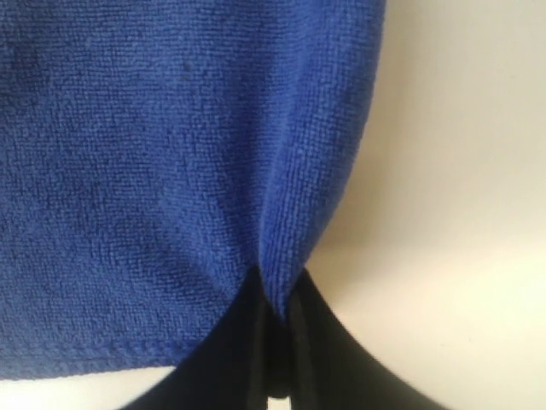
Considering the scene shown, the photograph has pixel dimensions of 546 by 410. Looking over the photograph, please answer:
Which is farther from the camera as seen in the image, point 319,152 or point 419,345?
point 419,345

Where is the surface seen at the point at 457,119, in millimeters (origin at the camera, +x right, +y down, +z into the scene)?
(53, -19, 120)

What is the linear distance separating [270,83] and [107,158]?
0.164 feet

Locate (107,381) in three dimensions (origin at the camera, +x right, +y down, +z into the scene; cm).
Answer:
(-5.3, 6.3, 13.6)

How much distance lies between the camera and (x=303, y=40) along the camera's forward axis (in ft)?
0.352

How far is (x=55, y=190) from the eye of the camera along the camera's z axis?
11.9 cm

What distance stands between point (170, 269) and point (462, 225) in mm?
87

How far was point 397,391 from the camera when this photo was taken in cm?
6.3

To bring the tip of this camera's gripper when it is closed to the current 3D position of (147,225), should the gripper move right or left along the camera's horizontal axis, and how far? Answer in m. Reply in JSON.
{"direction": "left", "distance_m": 0.037}

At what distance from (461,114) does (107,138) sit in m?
0.099

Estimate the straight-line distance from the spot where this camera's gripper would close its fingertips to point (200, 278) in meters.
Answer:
0.023

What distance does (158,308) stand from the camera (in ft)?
0.400

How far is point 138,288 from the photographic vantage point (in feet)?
0.398

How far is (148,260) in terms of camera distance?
120 millimetres

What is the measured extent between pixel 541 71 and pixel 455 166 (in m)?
0.034

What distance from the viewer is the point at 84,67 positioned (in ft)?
0.379

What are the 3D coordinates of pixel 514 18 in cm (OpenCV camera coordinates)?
(6.6, -4.6, 11.5)

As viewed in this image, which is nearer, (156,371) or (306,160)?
(306,160)

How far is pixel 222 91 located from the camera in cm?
11.4

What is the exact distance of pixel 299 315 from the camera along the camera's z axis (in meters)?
0.089

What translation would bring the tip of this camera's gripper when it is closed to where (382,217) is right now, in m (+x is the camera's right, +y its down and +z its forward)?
(0.032, -0.023, 0.006)

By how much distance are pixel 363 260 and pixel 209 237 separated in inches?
1.86

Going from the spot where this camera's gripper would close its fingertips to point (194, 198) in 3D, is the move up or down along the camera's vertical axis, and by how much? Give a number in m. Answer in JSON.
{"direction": "up", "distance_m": 0.028}
